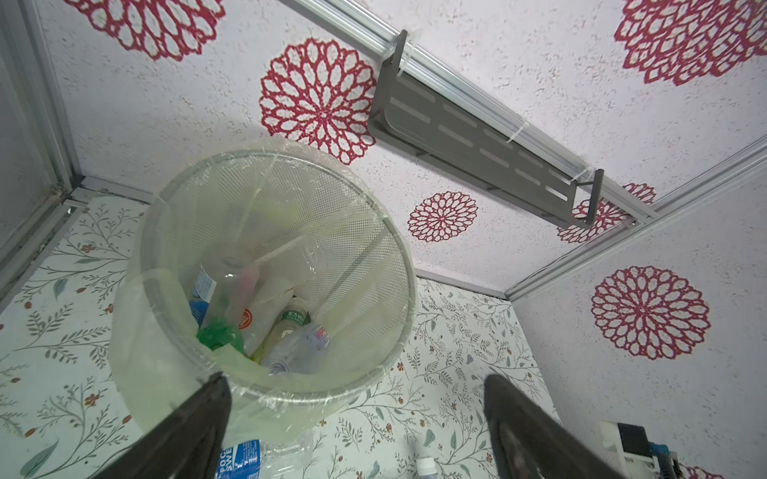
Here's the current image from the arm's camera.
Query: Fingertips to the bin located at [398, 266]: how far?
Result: 24.1 centimetres.
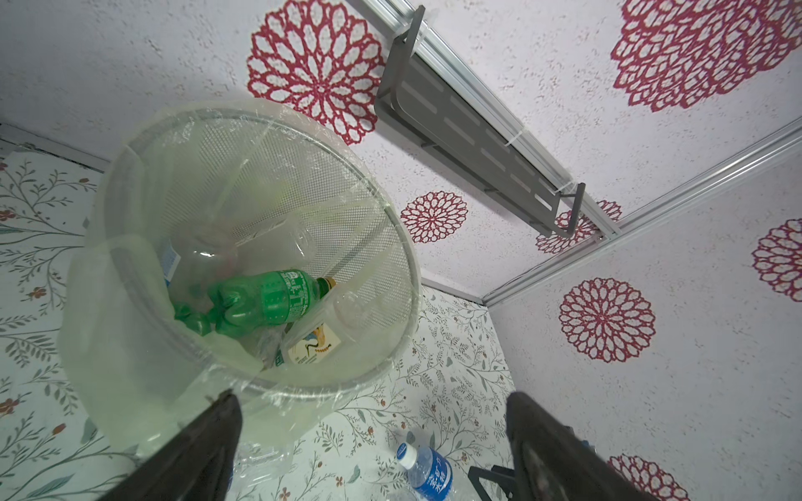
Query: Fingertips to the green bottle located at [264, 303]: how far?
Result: 24.6 centimetres.
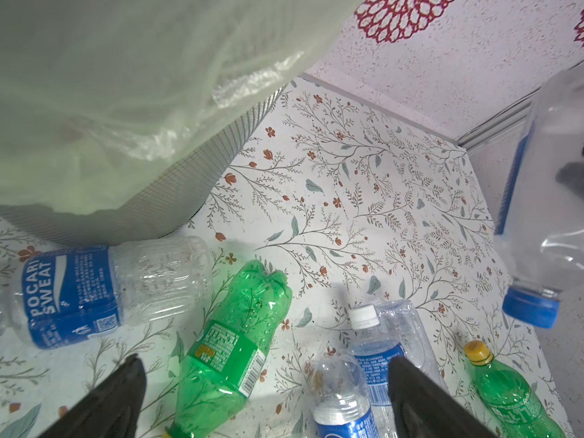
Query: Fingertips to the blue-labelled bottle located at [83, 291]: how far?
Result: 14.2 centimetres.
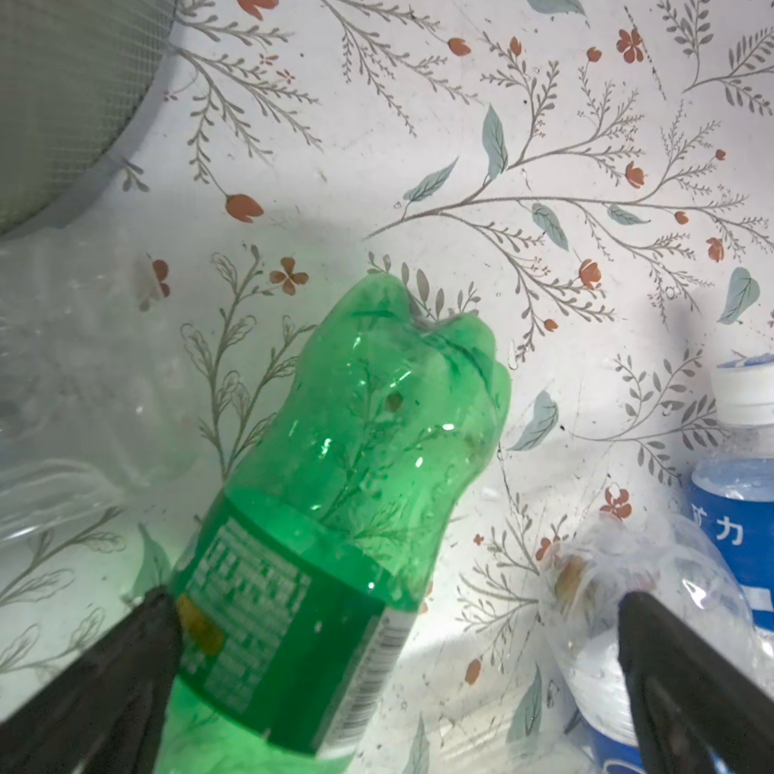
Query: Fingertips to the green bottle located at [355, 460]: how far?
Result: 3.3 centimetres.
